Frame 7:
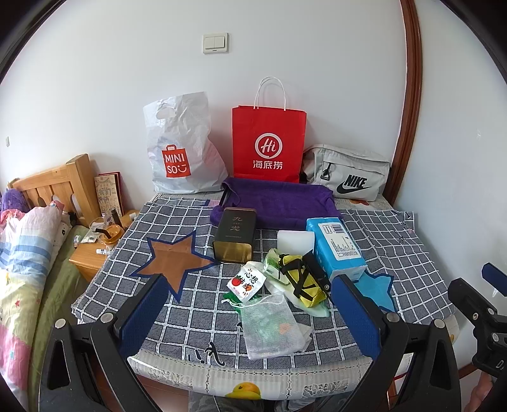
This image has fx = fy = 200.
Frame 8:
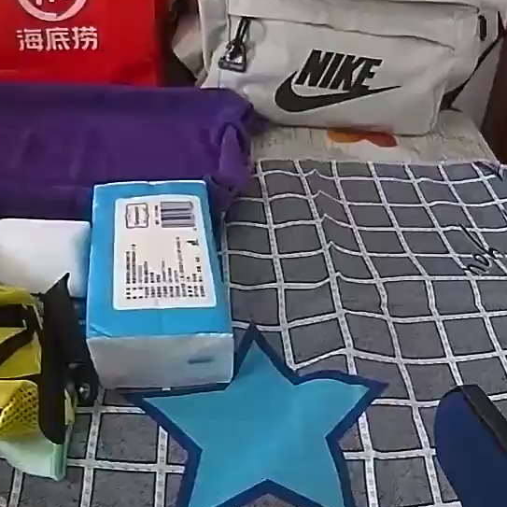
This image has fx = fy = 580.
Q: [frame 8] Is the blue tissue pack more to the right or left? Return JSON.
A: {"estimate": "left"}
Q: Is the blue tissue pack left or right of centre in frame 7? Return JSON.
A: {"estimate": "right"}
